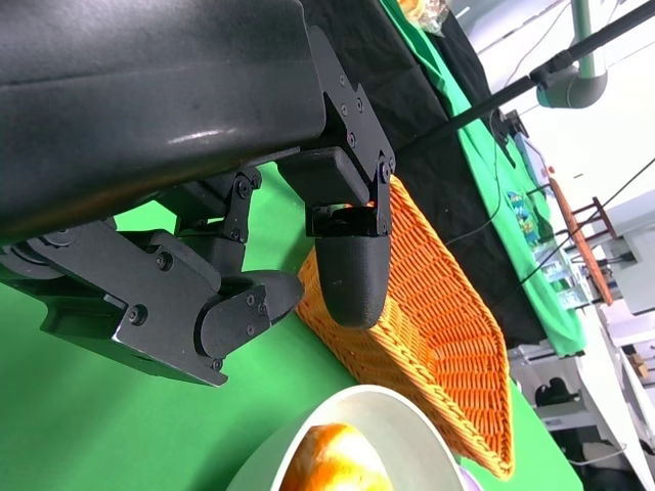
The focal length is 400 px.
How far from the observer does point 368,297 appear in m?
0.14

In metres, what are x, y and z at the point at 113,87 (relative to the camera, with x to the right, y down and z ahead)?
(-0.028, -0.020, 0.051)

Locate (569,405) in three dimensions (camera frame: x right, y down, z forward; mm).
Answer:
(720, 488, 1214)

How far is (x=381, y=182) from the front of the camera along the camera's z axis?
0.13 m

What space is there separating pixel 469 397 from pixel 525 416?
311 mm

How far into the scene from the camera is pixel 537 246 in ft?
2.97

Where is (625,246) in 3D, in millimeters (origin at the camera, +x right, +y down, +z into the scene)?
(985, 1, 1340)

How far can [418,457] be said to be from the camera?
289mm

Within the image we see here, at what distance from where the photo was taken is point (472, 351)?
0.48 m

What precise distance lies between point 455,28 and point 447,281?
853 mm

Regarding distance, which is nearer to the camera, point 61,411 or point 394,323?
point 61,411

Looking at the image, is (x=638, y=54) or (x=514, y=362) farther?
(x=638, y=54)

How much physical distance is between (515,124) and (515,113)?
0.10m

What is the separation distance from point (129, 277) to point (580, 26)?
1.33 m

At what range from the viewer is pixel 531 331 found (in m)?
0.98

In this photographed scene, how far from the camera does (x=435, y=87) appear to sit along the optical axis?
74.4cm

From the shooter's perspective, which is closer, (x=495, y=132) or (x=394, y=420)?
(x=394, y=420)

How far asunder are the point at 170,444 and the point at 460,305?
0.35 m

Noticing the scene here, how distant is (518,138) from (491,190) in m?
0.67

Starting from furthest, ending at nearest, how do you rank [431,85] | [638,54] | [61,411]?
[638,54]
[431,85]
[61,411]

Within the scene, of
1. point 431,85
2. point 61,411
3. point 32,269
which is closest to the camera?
point 32,269

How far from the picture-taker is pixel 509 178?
3.099ft

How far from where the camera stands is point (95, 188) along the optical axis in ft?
0.17
